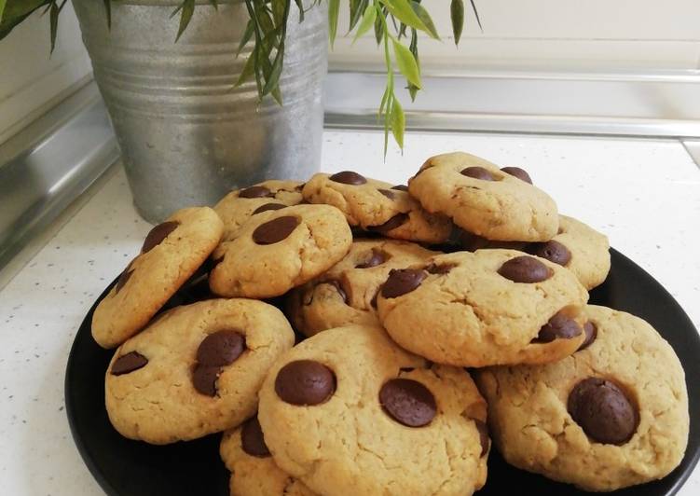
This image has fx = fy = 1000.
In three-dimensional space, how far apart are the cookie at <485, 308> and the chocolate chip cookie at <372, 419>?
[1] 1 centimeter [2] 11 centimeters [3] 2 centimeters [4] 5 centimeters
4
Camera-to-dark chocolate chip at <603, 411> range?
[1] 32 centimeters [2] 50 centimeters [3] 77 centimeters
1
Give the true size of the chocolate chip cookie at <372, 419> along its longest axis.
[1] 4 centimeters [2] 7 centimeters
2
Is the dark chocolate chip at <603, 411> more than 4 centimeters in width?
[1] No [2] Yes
1
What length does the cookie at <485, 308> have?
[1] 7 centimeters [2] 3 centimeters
1
